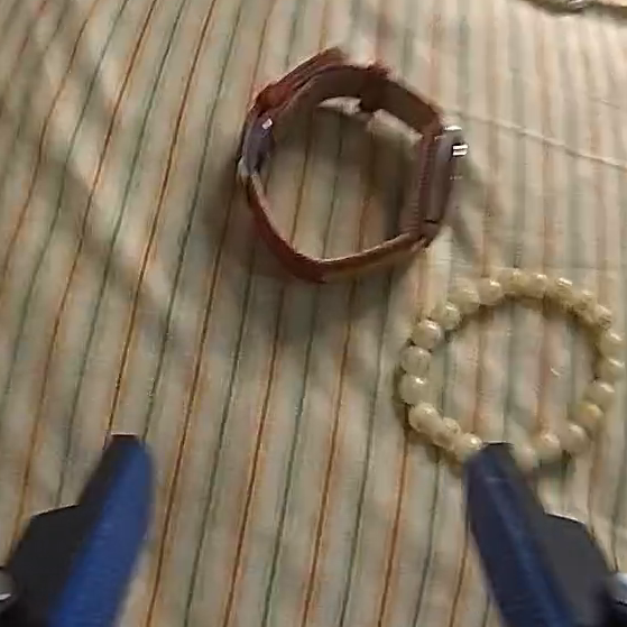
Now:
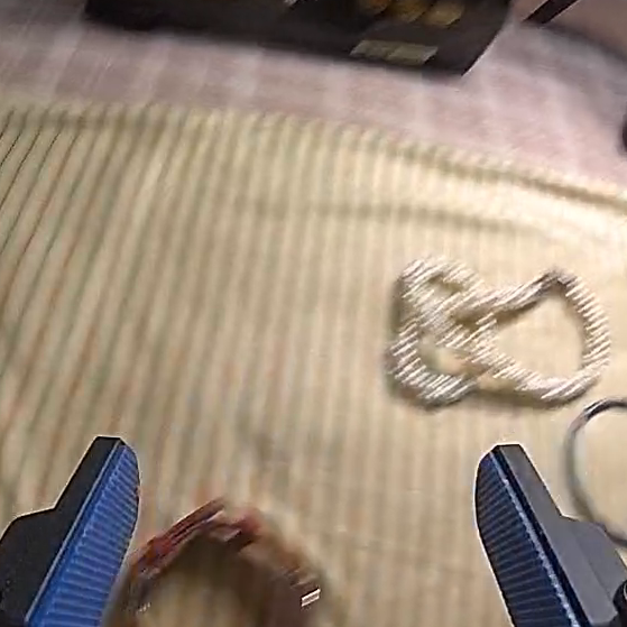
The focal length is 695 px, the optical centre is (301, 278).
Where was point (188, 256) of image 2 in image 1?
out of view
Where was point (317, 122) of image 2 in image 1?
out of view
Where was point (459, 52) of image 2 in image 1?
out of view
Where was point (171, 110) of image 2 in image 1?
out of view
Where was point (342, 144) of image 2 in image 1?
out of view
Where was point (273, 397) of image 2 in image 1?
out of view
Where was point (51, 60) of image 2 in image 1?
out of view
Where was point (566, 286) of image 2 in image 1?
out of view
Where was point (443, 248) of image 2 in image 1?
out of view
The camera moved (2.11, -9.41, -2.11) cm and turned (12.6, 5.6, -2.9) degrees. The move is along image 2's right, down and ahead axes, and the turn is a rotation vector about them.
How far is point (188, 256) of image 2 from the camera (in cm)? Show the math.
In image 1: out of view, so can't triangulate
Estimated depth: about 28.6 cm
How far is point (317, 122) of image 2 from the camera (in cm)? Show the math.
In image 1: out of view, so can't triangulate
Estimated depth: about 34.4 cm
